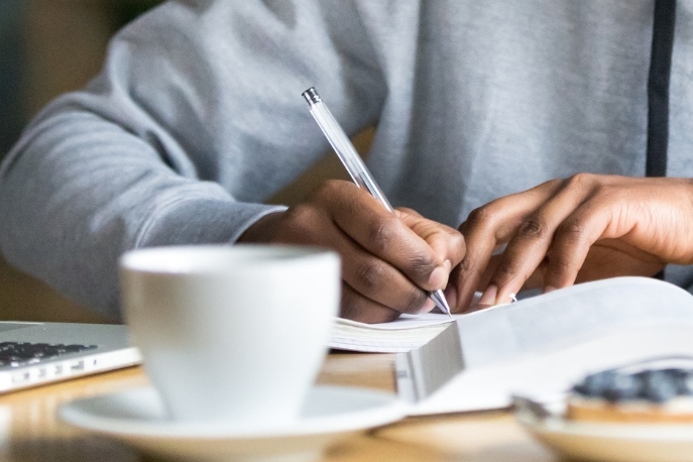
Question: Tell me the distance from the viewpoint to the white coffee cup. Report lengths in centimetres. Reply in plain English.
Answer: It's 61.8 centimetres away.

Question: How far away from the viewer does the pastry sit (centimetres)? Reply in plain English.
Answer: I'd estimate 61.9 centimetres.

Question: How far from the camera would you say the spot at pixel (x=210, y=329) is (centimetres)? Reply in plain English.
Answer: The camera is 61.7 centimetres from the spot at pixel (x=210, y=329).

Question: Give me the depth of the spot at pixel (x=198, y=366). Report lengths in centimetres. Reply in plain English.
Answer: Maybe 62.9 centimetres.

